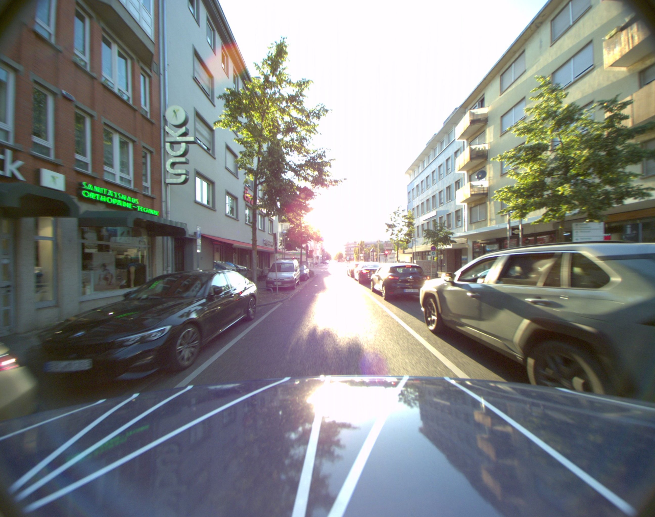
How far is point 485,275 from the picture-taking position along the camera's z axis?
3.47 meters

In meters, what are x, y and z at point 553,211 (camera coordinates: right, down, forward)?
(8.74, -1.91, 8.96)

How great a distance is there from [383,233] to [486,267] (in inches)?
1282

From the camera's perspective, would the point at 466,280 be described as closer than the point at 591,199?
Yes

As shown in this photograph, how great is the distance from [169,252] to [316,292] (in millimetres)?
6981

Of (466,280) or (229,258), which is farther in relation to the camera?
(229,258)

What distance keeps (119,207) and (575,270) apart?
33.5ft

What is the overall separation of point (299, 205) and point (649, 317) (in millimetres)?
8597

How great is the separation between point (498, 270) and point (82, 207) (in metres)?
9.76

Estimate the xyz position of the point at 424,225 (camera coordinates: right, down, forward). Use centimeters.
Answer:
(1344, -504, 3229)

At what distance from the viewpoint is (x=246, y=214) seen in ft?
62.1

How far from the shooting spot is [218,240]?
13.1 meters

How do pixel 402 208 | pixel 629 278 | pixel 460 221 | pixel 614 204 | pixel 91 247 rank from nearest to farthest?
pixel 629 278 < pixel 91 247 < pixel 614 204 < pixel 460 221 < pixel 402 208

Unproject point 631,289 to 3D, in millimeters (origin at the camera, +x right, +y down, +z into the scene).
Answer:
(2302, 216, 1749)

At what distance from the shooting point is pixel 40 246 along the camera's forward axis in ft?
17.9

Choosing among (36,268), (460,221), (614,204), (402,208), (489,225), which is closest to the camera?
(36,268)

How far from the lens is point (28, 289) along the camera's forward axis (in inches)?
200

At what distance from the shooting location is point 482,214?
65.5 ft

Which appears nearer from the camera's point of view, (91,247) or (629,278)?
(629,278)

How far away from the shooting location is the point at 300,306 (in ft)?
28.4

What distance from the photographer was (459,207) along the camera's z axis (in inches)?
917

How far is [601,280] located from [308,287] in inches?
549

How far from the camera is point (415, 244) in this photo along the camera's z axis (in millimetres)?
35703
